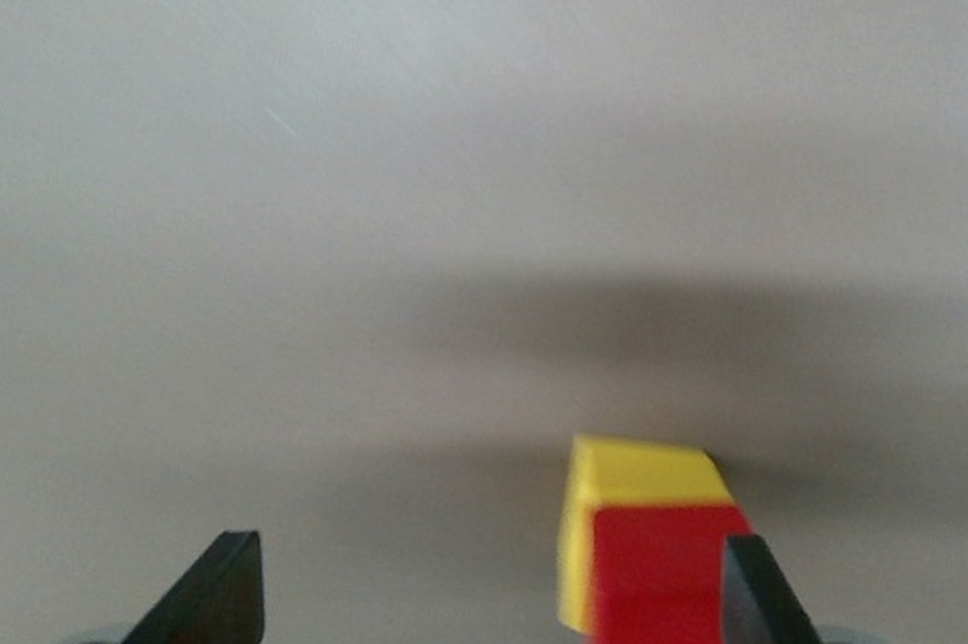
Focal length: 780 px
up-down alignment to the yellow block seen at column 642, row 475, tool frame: Down 2 cm
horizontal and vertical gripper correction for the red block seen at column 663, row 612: Right 4 cm / down 3 cm
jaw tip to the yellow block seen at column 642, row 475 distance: 11 cm
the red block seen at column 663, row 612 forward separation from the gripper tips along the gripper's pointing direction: 3 cm
